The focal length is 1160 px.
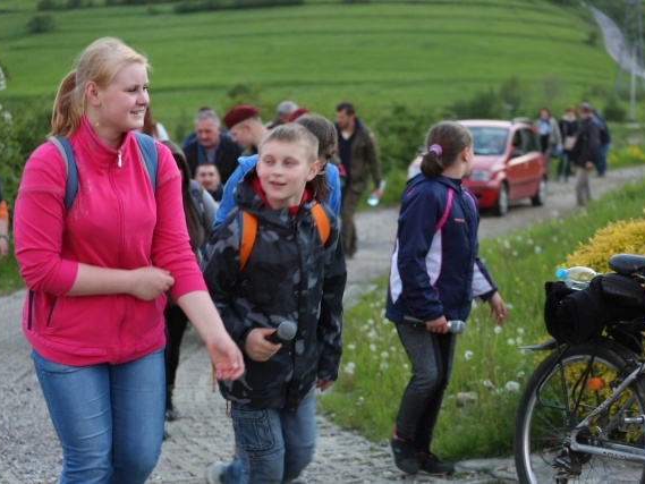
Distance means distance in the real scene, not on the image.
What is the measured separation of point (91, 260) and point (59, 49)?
35.1 meters

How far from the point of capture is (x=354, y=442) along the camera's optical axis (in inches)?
281

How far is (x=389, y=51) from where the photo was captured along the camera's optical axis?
66464 mm

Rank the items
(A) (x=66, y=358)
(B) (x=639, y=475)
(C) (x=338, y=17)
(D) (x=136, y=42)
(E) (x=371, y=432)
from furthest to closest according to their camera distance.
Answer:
(C) (x=338, y=17), (D) (x=136, y=42), (E) (x=371, y=432), (B) (x=639, y=475), (A) (x=66, y=358)

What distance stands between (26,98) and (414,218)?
12.9m

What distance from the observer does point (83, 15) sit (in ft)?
151

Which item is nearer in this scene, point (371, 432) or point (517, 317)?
point (371, 432)

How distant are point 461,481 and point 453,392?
4.68ft

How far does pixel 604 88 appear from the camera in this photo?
41773 millimetres

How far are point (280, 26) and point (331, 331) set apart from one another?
64.6 m

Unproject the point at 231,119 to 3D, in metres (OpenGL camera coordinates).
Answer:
(-0.68, 0.92, -8.73)

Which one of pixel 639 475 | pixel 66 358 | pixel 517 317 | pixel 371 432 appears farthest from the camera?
pixel 517 317

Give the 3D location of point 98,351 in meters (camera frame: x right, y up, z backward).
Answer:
(-0.75, -0.37, -3.90)

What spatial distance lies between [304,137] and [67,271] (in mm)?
1113

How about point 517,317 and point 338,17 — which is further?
point 338,17

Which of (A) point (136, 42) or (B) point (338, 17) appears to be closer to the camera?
(A) point (136, 42)

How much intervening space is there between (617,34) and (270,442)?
668 inches

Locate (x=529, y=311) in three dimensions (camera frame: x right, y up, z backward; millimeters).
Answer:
(1592, -531, -8906)

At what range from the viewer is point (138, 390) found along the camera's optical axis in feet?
13.2

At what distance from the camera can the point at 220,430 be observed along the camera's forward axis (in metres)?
7.43

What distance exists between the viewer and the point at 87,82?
3.94m

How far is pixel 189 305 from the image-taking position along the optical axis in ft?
13.0

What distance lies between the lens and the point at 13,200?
15.7 m
